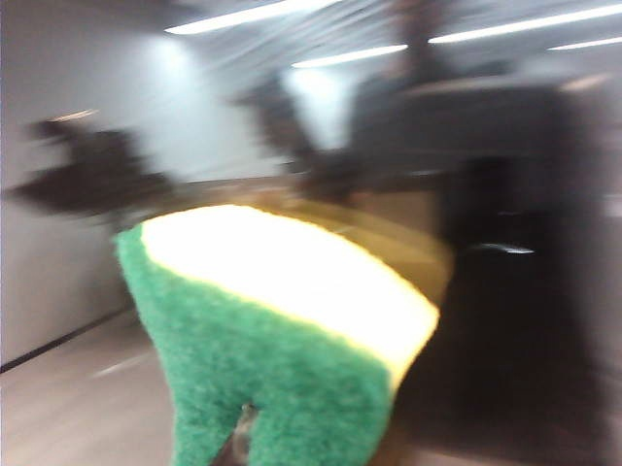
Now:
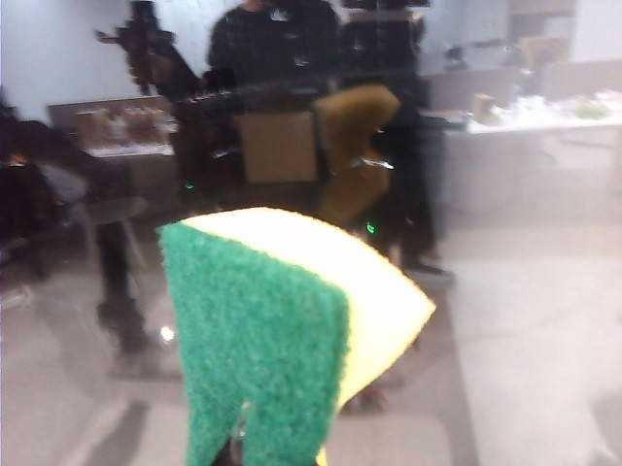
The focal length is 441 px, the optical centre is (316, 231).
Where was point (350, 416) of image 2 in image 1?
out of view
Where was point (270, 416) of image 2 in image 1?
on the gripper
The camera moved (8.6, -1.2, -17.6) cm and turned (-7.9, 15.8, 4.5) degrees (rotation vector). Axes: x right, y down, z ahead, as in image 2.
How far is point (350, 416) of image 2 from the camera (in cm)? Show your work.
In image 1: out of view, so can't triangulate
Depth ≈ 90.5 cm
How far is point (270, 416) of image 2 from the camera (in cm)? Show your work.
In image 1: it moves with the camera, so can't triangulate
Depth ≈ 8.4 cm
